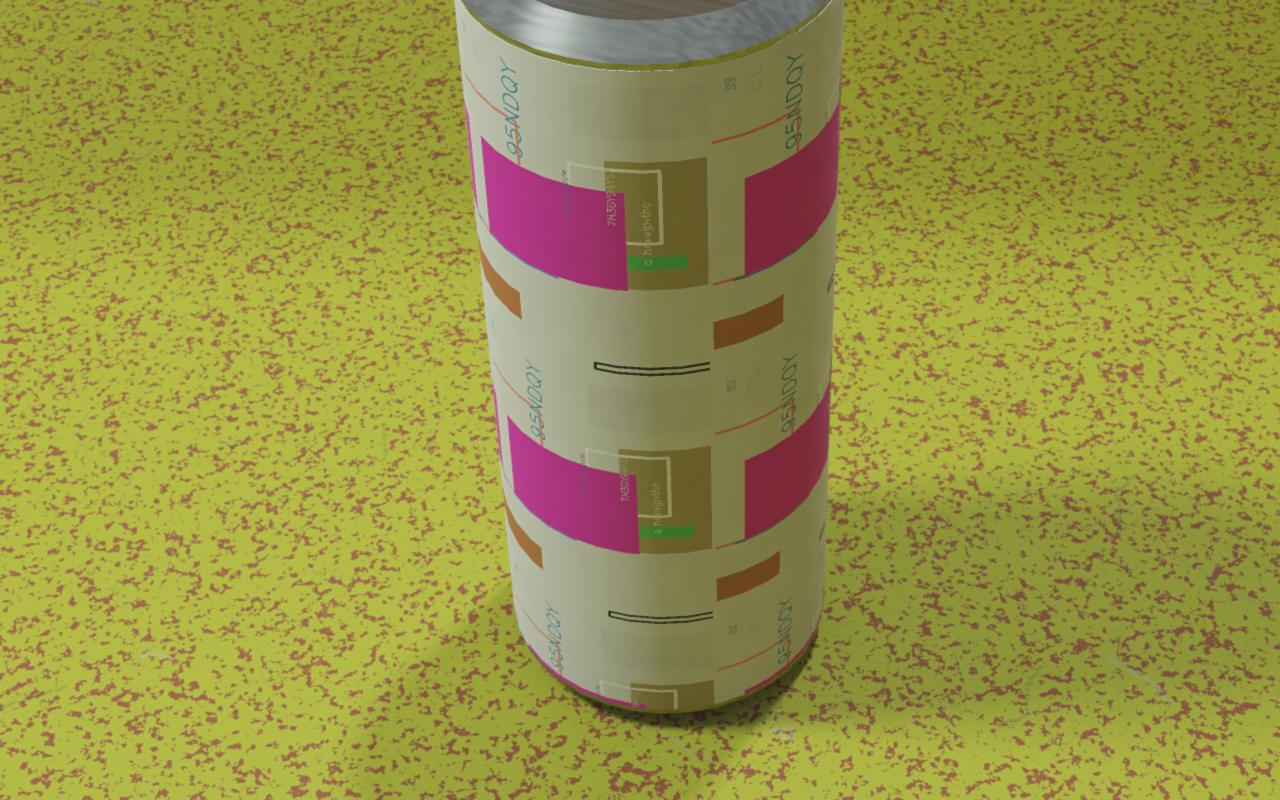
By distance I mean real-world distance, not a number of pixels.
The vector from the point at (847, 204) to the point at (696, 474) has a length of 0.155 meters.
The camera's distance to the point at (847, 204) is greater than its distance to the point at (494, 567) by 0.075 meters.
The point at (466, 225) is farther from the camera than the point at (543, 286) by 0.159 meters.
